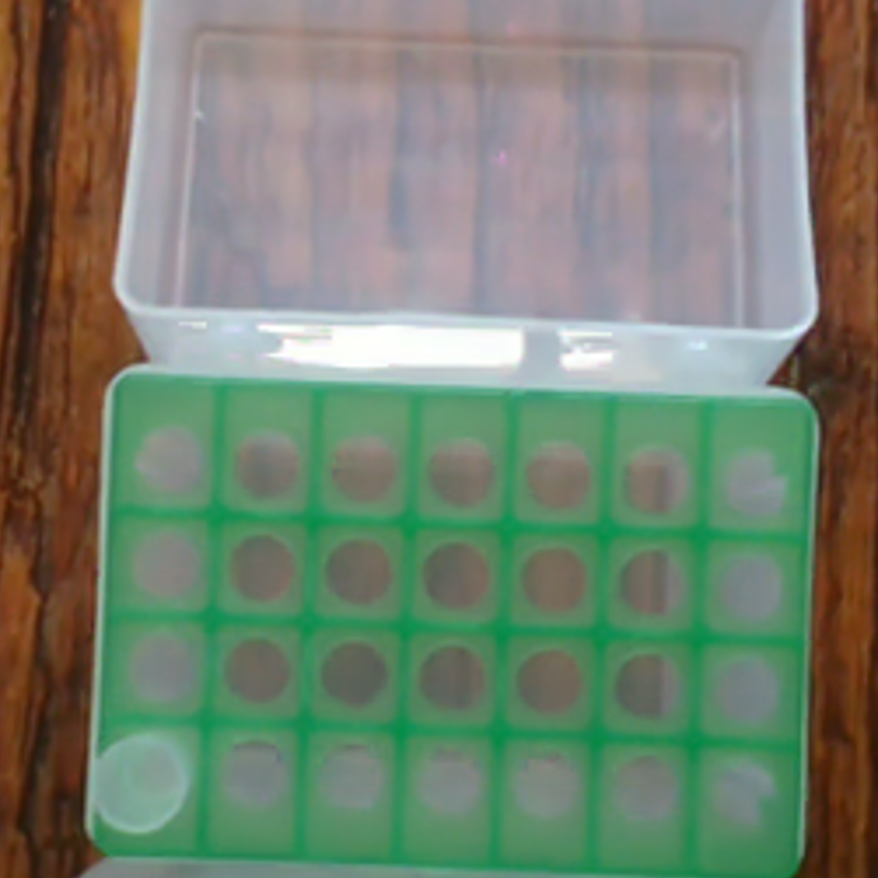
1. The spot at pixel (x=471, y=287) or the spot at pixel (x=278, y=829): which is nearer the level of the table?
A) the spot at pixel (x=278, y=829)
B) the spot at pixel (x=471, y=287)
B
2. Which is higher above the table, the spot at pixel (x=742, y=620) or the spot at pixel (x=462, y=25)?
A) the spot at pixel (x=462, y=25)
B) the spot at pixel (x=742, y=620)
B
